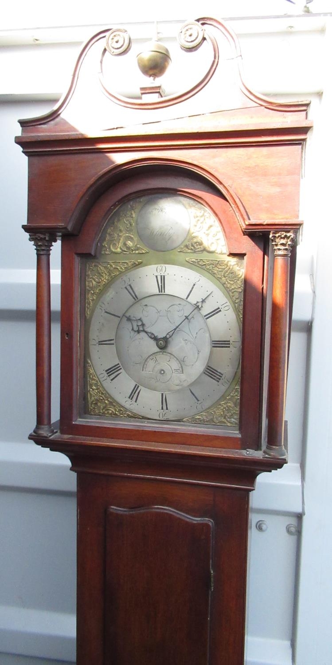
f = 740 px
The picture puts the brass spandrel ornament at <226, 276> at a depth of 1.47 meters.
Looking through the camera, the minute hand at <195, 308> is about 1.48 meters away.
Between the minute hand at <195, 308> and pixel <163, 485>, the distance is 0.38 meters.
